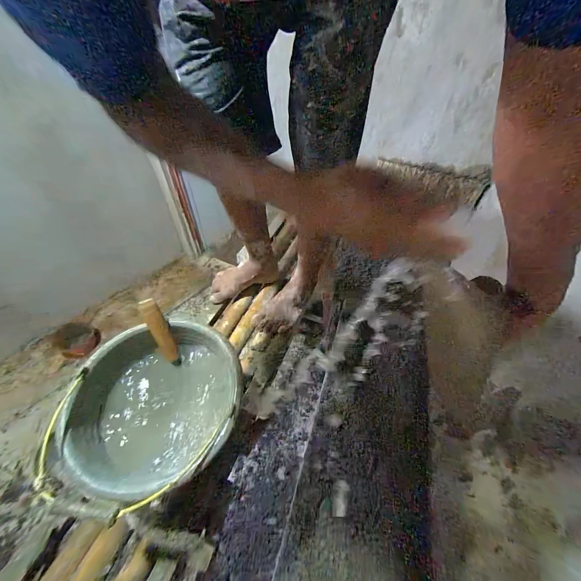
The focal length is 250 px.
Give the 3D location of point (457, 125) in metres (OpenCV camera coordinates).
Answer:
(0.708, -0.701, 1.079)

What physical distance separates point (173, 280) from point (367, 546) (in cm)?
215.6

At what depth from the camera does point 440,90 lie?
1.013 m

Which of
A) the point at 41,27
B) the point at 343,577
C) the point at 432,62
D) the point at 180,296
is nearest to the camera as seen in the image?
the point at 41,27

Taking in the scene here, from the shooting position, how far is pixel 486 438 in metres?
0.726

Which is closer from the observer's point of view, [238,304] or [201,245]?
[238,304]

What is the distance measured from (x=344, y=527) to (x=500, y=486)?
56.2 centimetres

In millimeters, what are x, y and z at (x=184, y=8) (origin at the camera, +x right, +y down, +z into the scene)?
(-155, -413, 373)

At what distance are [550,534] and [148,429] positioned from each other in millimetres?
834

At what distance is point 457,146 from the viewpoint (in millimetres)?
1121

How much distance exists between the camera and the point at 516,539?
0.581 m

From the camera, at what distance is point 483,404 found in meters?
0.759

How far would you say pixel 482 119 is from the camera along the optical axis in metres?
1.023

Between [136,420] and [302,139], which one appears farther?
[136,420]

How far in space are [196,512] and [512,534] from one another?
719 millimetres

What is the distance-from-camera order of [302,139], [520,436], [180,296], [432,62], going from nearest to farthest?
[302,139] → [520,436] → [432,62] → [180,296]

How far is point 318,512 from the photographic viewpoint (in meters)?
0.952

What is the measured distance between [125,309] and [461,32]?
2.835 metres

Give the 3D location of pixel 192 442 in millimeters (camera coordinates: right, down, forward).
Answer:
(-175, 274, 457)

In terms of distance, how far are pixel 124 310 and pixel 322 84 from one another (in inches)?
102.98

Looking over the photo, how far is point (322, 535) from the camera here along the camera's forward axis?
90.7 cm

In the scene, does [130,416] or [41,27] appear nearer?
[41,27]

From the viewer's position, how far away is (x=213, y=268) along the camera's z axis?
263.7 cm
